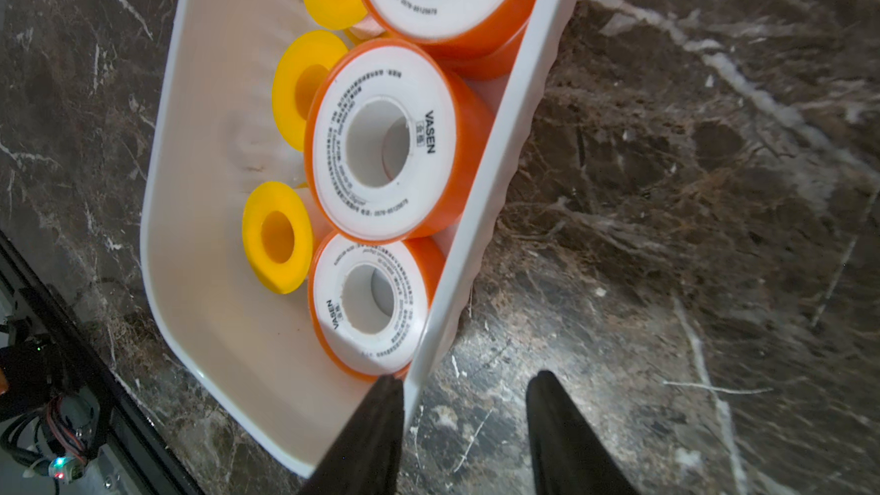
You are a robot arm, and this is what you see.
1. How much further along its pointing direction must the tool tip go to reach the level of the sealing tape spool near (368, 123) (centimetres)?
About 7 cm.
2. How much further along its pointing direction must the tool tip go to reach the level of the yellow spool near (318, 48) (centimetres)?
About 12 cm.
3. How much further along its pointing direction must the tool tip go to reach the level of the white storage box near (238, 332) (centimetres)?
About 6 cm.
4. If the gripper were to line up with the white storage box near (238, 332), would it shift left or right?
Left.
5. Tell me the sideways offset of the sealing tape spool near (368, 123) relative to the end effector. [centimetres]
Left: 4 cm.
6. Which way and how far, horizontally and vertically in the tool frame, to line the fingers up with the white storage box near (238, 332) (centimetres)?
Left: 12 cm and down: 5 cm.
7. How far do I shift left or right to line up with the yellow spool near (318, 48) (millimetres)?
Left: 75 mm.
